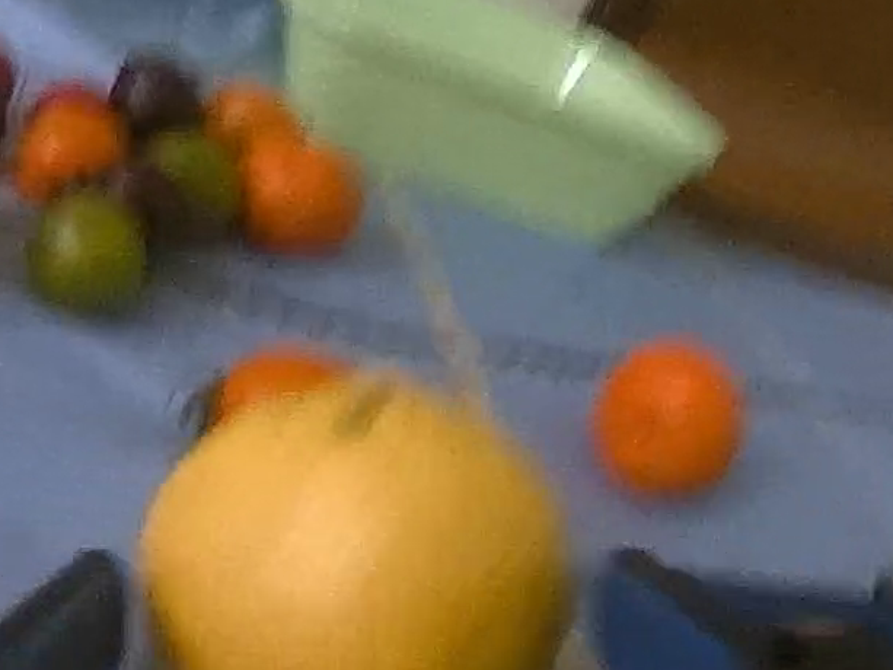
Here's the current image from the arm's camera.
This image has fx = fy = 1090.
If the gripper ignored the item closer to the image's top edge, which of the small green round fruit seen at <89, 261> or the small orange seen at <672, 420> would it pick?
the small orange
From the camera's view, would pushing the small green round fruit seen at <89, 261> on its left side make it slide toward the small orange seen at <672, 420>?
yes
To bring the big yellow-orange fruit seen at <356, 583> horizontally closer to the small orange seen at <672, 420>, is moving it rightward in the image the wrong way?
no
Would the big yellow-orange fruit seen at <356, 583> have to move leftward in the image to sit directly above or below the small green round fruit seen at <89, 261>?
yes
If both were identical tools, which would look larger to this wrist camera, the orange tomato seen at <299, 190> or the big yellow-orange fruit seen at <356, 583>?
the big yellow-orange fruit
Which direction, left or right, would a camera pan that heads away from the orange tomato seen at <299, 190>?
right
